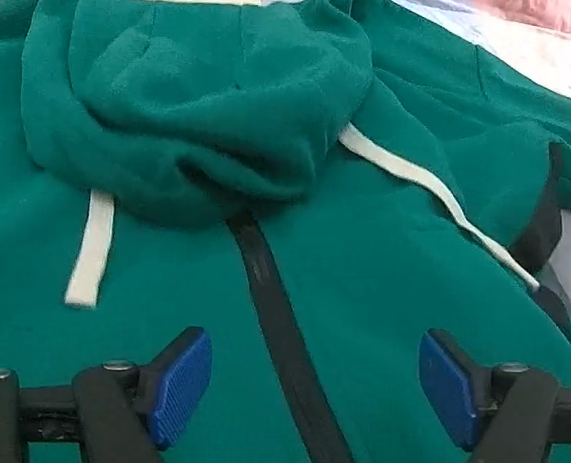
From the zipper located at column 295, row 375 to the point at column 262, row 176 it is 10.8 centimeters.
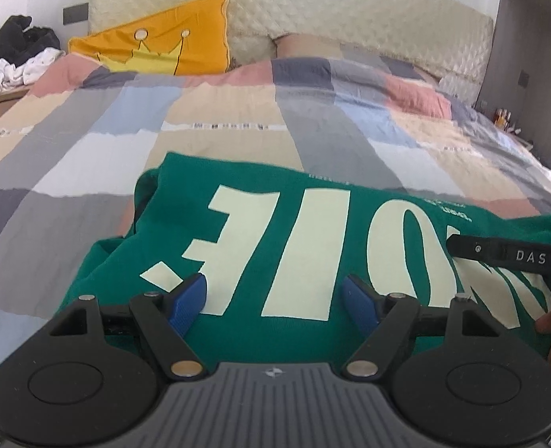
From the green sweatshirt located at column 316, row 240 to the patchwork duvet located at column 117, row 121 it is 53.7 centimeters.
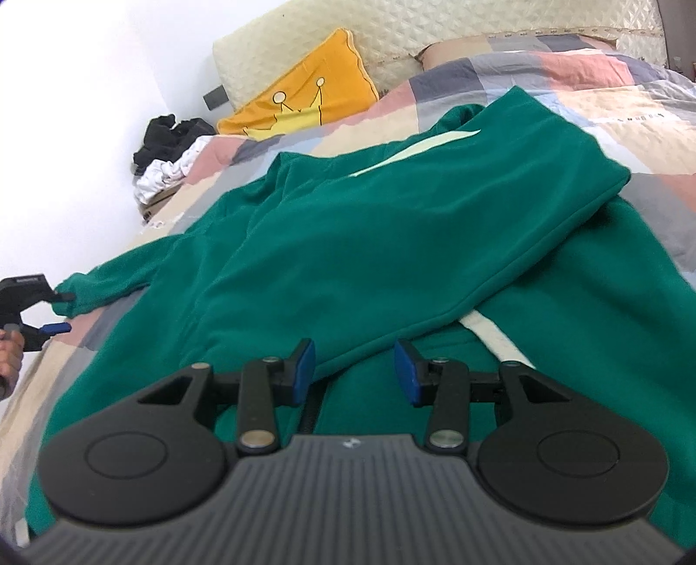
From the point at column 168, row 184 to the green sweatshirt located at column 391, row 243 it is 129.0 centimeters.
